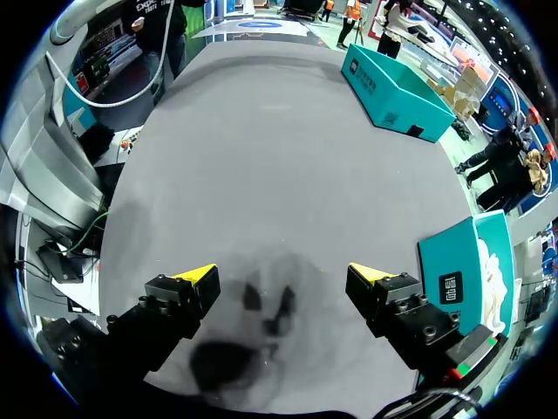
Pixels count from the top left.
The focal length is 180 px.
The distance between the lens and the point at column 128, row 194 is 27.5 cm.
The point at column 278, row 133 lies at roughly 37.7 cm from the camera.
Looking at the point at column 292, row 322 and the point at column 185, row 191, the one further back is the point at column 185, row 191.
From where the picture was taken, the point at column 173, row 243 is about 25.2 cm away.
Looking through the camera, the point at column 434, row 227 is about 31.9 cm away.
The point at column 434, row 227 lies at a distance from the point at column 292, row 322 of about 36.9 cm.
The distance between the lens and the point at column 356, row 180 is 34.5 cm.
